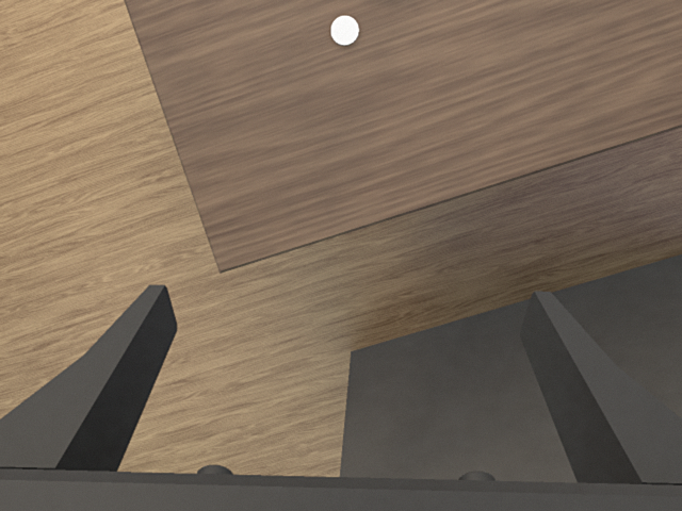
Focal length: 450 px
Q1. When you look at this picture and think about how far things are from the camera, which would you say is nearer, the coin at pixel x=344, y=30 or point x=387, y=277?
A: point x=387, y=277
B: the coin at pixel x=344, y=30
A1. B

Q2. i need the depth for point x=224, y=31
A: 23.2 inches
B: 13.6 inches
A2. B

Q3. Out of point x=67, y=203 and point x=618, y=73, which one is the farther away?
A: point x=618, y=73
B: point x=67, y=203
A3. B

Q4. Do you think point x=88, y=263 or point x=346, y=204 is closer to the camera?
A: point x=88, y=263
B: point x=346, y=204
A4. B

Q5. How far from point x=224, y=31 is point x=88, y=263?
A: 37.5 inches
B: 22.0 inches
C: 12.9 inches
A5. A

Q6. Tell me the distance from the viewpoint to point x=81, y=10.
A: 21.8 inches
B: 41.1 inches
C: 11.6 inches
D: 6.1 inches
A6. B

